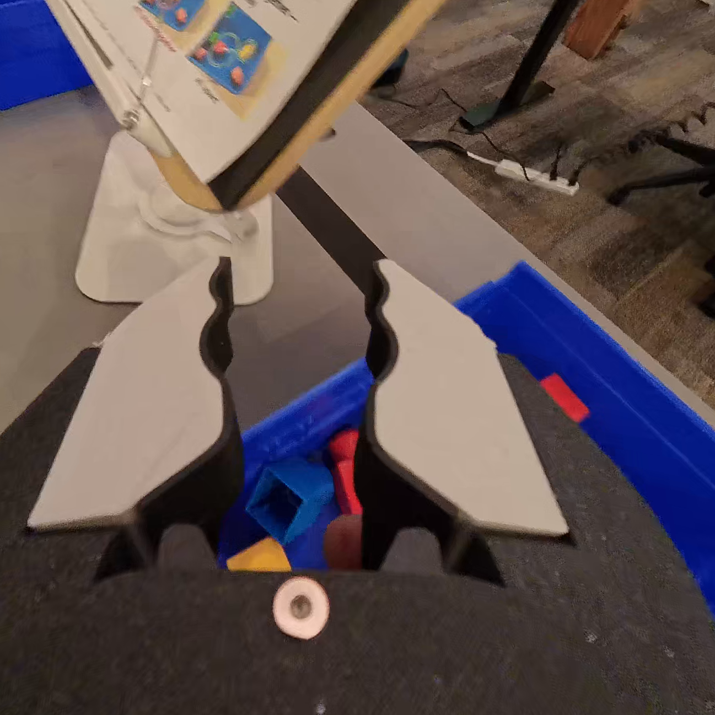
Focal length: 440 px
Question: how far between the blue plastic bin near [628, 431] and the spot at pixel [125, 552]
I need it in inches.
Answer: Roughly 13.3 inches in a straight line.

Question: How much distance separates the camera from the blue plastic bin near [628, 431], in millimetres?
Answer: I'd estimate 330 millimetres.

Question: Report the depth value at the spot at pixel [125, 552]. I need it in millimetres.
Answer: It's roughly 62 millimetres from the lens.

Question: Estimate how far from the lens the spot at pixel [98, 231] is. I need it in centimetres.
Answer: I'd say 36.5 centimetres.

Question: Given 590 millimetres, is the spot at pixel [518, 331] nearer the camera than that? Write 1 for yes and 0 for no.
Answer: 1

